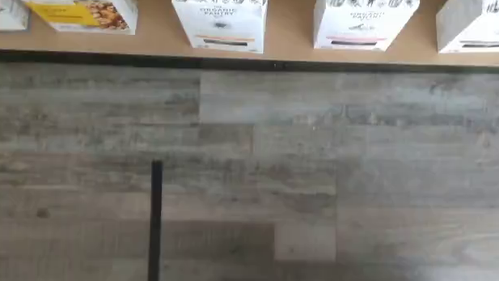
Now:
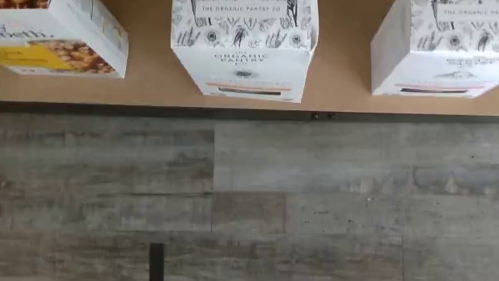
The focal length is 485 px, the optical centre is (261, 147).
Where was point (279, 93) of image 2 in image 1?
[246, 44]
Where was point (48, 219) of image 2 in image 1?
[74, 143]
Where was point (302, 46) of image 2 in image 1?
[257, 2]
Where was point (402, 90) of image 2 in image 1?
[332, 42]
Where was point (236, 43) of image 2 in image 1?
[214, 0]
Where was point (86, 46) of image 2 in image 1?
[112, 5]
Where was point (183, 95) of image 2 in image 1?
[178, 47]
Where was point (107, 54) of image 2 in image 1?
[125, 14]
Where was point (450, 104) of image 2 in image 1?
[368, 55]
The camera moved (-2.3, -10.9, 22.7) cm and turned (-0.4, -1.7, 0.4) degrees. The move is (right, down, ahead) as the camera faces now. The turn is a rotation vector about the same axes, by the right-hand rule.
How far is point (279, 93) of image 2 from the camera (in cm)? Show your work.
Same point in image 1: (246, 44)
Lens distortion: small
Without the rotation = (246, 44) rotated by (0.4, 1.7, -0.4) degrees = (260, 41)
Shift in y = 41 − 93 = -52 px
Pixels from centre = 41 − 147 = -106 px
Depth = (focal length × move down − pixels from centre × move ahead) ÷ shift = (485 × (-10.9) − (-106) × 22.7) ÷ (-52) = (-5286.5 − (-2406.2)) ÷ (-52) = -2880.3 ÷ (-52) = 55.4 cm
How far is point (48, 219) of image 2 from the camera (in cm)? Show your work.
Same point in image 1: (74, 143)
Lens distortion: small
Without the rotation = (74, 143) rotated by (0.4, 1.7, -0.4) degrees = (90, 141)
Shift in y = 141 − 219 = -78 px
Pixels from centre = 141 − 147 = -6 px
Depth = (focal length × move down − pixels from centre × move ahead) ÷ shift = (485 × (-10.9) − (-6) × 22.7) ÷ (-78) = (-5286.5 − (-136.2)) ÷ (-78) = -5150.3 ÷ (-78) = 66.0 cm
